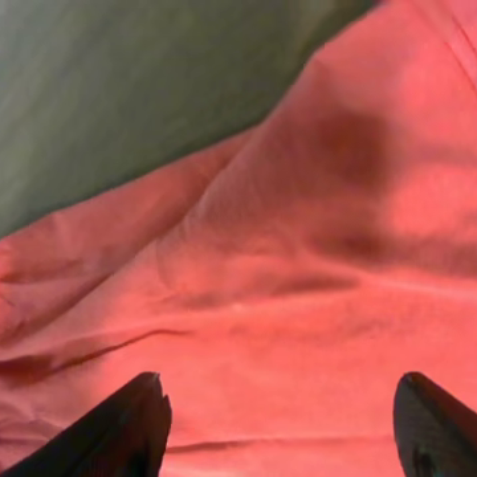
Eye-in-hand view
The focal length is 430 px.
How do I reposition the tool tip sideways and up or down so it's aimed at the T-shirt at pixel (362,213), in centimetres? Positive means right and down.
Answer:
[+3.3, -0.8]
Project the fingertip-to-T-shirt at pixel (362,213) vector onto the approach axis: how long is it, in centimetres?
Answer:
8.9
